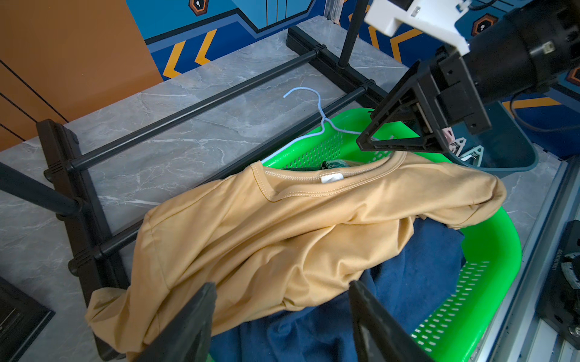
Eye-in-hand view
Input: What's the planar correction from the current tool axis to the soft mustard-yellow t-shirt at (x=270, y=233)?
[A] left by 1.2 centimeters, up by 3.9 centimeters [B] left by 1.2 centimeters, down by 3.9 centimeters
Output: [B] left by 1.2 centimeters, down by 3.9 centimeters
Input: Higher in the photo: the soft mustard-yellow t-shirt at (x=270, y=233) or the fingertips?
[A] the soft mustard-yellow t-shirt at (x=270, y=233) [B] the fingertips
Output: [A] the soft mustard-yellow t-shirt at (x=270, y=233)
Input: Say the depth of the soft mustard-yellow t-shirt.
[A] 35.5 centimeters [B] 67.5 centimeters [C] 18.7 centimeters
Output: [C] 18.7 centimeters
